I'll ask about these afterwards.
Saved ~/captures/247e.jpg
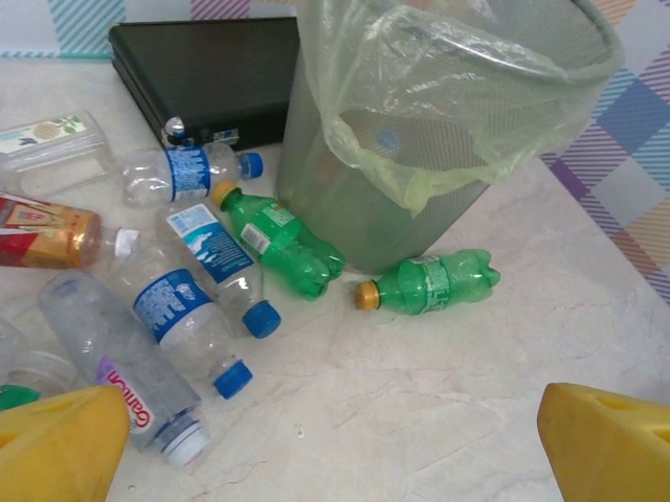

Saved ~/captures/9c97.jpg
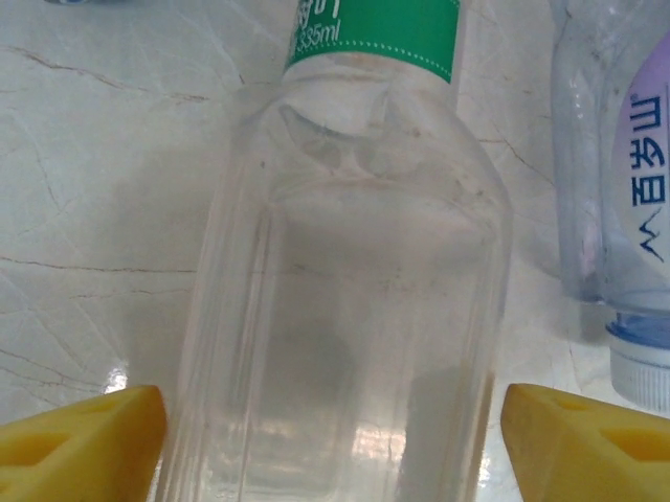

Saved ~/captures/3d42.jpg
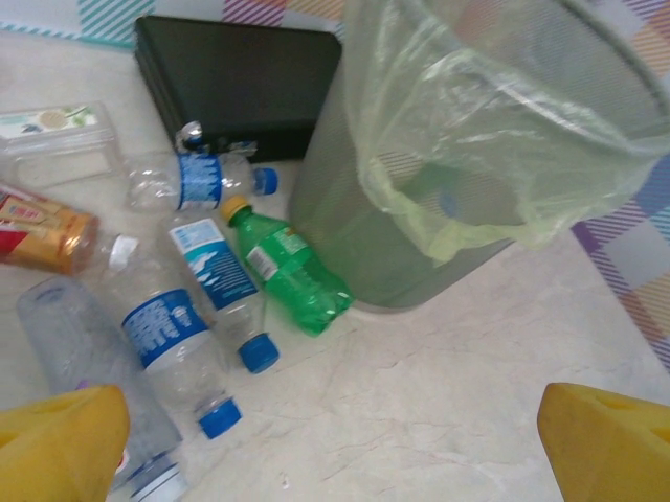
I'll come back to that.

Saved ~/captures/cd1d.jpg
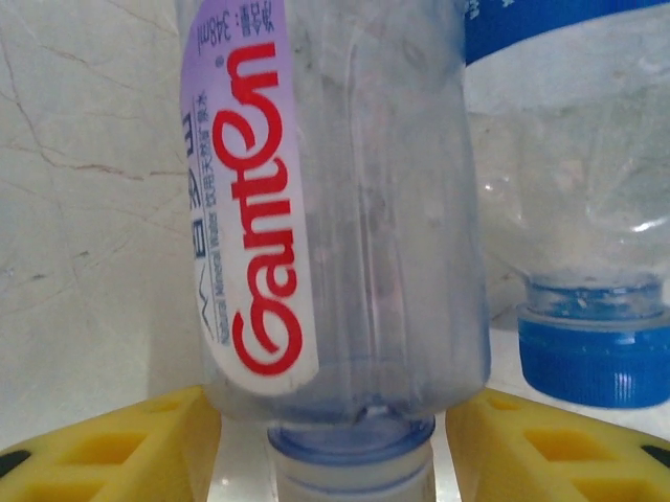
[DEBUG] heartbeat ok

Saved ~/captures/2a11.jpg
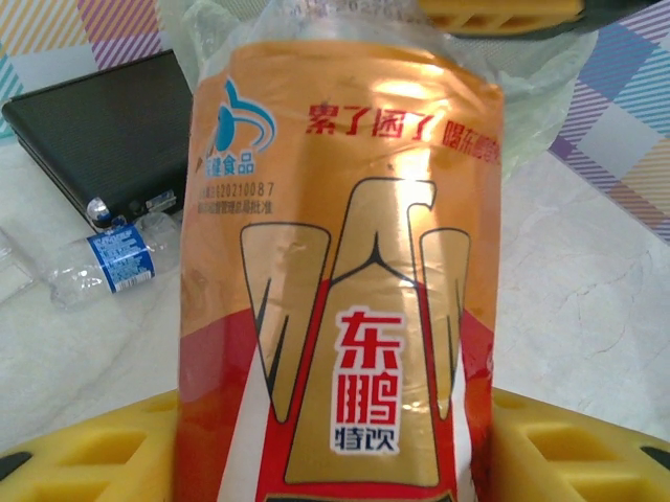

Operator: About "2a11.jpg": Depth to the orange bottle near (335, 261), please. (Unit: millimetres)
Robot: Depth: 59 mm.
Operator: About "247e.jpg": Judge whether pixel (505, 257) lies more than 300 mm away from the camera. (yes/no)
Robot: yes
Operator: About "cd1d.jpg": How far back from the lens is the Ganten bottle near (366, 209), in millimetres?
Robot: It's 60 mm away.
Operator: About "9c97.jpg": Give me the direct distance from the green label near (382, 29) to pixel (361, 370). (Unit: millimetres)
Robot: That's roughly 91 mm.
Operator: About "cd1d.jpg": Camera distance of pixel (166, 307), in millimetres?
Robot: Close to 104 mm.
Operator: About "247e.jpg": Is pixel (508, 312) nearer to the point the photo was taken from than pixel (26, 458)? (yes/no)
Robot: no
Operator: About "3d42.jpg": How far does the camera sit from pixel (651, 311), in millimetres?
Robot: 675 mm, roughly.
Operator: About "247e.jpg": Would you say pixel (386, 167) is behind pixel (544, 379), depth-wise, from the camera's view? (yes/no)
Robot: no
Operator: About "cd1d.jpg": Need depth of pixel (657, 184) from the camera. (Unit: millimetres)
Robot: Pixel (657, 184) sits about 72 mm away.
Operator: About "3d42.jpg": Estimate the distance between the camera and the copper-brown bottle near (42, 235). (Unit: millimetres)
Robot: Close to 312 mm.
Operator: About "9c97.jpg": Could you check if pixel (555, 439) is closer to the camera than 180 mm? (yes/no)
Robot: yes
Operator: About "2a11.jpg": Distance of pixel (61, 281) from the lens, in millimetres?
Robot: About 351 mm.
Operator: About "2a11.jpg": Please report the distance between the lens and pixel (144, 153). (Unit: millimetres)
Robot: 426 mm.
